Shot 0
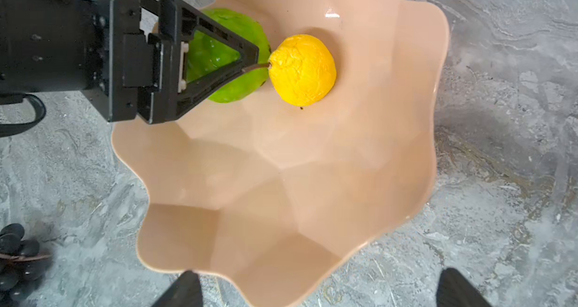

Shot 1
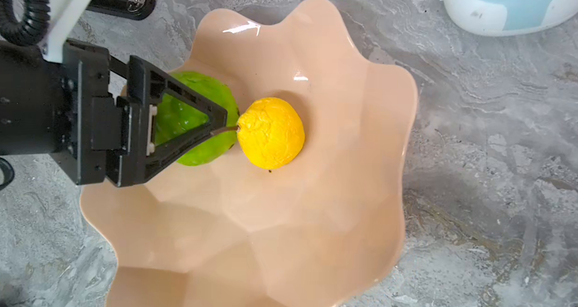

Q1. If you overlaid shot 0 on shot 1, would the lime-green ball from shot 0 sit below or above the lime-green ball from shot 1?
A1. Above.

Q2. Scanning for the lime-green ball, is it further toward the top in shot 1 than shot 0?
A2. No.

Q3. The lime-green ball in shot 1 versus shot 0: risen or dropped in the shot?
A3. Dropped.

